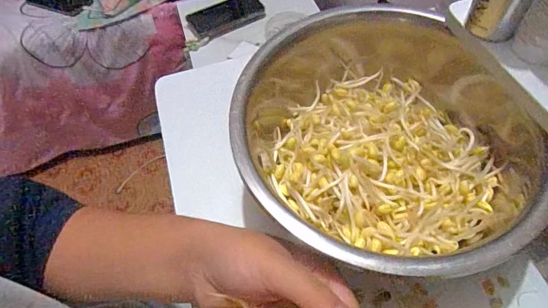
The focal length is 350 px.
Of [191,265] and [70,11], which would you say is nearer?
[191,265]

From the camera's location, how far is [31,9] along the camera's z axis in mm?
960

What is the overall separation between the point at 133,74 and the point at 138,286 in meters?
0.826

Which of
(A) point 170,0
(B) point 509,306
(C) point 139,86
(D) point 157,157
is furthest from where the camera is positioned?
(D) point 157,157

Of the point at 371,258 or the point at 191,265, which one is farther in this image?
the point at 191,265

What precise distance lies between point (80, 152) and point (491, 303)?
1.251 meters

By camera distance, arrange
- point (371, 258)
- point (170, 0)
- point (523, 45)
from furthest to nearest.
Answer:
point (170, 0) → point (523, 45) → point (371, 258)

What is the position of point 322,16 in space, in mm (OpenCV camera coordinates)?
(45, -124, 308)

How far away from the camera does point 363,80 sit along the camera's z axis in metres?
0.336

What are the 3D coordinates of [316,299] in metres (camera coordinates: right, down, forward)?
(0.024, 0.078, 0.194)

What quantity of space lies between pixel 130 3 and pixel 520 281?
3.209 feet

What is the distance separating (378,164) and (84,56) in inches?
36.78

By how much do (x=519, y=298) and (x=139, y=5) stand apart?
963mm

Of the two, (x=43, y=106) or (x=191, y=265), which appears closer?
(x=191, y=265)

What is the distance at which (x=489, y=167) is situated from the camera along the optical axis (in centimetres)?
27.4

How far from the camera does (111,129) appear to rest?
116.5 centimetres

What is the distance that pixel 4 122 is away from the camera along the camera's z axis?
107.6 centimetres

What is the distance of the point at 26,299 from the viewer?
285mm

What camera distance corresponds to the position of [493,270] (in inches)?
10.51

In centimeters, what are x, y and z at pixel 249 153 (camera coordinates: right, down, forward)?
(-1.6, -0.1, 24.5)

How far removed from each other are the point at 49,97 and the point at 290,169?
3.260ft

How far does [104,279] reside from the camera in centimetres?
29.8

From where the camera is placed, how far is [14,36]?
0.939 m
